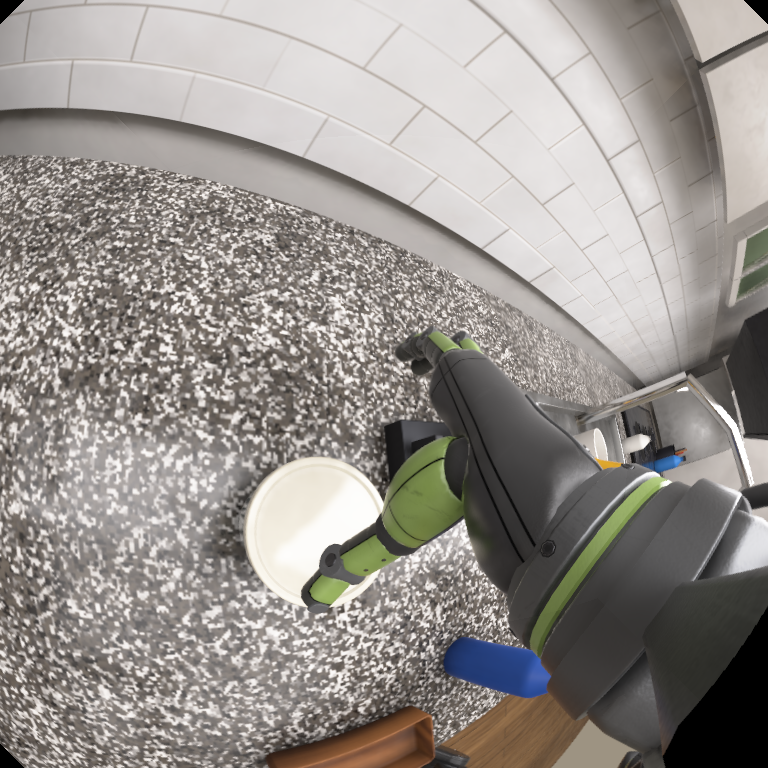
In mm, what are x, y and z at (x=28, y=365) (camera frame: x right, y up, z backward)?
(-305, 16, -147)

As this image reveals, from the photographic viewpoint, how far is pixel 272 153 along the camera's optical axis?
433mm

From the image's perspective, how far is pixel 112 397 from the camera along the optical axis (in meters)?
0.20

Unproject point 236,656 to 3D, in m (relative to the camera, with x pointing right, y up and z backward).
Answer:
(-0.124, -0.229, -0.176)

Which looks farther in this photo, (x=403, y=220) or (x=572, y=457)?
(x=403, y=220)

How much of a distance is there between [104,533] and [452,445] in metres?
0.26

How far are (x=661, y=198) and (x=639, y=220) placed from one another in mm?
90

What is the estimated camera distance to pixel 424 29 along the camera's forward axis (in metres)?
0.22

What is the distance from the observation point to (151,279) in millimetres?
244

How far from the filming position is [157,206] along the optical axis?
0.26 meters

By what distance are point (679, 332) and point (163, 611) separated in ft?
6.68

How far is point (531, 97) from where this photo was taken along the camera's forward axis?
12.17 inches

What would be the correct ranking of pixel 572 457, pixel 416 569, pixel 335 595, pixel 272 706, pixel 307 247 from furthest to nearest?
1. pixel 307 247
2. pixel 416 569
3. pixel 272 706
4. pixel 335 595
5. pixel 572 457

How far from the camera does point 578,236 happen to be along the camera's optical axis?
1.998 ft

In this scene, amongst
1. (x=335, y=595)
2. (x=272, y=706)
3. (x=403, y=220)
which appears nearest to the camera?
(x=335, y=595)

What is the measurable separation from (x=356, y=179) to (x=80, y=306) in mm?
461

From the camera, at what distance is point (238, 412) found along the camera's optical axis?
26.3 cm

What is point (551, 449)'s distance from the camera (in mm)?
74

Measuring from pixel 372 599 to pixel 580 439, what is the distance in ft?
1.68

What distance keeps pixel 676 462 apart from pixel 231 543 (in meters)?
2.16

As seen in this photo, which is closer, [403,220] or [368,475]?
[368,475]

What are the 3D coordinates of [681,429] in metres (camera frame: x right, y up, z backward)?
(2.200, -0.336, -1.594)

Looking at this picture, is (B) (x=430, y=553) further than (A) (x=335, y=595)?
Yes
